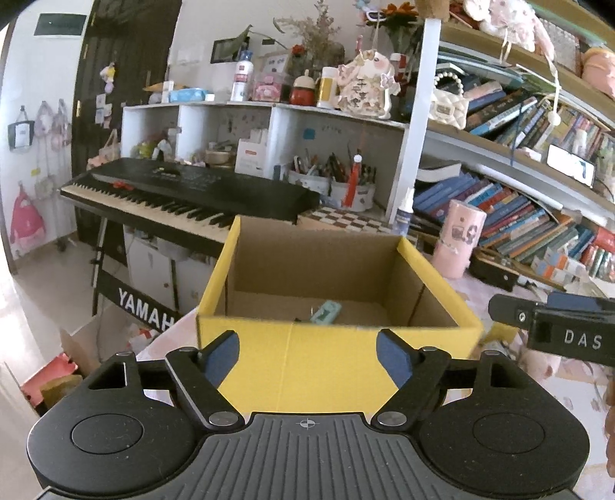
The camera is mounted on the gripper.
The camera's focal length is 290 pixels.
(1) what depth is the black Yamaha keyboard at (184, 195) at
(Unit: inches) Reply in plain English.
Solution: 28 inches or so.
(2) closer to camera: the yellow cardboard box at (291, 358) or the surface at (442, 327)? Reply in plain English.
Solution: The nearer one is the yellow cardboard box at (291, 358).
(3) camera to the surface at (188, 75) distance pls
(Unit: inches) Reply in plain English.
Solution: The depth is 40 inches.
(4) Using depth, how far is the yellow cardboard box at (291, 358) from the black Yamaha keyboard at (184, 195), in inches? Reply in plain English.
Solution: roughly 26 inches
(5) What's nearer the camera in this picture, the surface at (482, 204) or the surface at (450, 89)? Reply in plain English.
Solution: It looks like the surface at (450, 89) is nearer.
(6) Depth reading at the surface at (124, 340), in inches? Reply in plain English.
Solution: I'd say 40 inches.
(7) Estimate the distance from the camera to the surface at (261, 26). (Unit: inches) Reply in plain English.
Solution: Its depth is about 33 inches.
